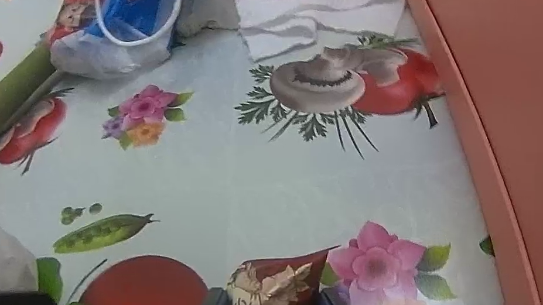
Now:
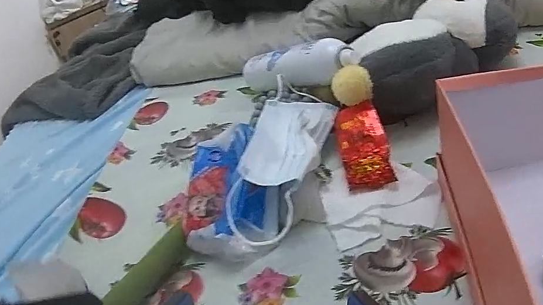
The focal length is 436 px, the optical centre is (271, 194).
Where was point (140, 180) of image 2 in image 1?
[29, 12]
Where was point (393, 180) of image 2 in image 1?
out of view
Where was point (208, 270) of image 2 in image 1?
[76, 94]
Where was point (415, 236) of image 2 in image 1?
[366, 45]
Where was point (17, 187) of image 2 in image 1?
out of view
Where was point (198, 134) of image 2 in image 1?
out of view
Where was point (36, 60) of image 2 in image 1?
out of view
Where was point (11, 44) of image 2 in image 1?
out of view
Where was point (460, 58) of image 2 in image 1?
out of view
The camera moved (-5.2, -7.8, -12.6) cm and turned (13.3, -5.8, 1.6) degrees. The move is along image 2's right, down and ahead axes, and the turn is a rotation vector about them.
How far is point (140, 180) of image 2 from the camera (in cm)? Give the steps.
Same point in image 1: (29, 12)
Lens distortion: too large to triangulate
Depth ≈ 59.5 cm
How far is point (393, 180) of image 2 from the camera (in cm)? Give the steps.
Same point in image 1: out of view, so can't triangulate
Depth ≈ 45.5 cm
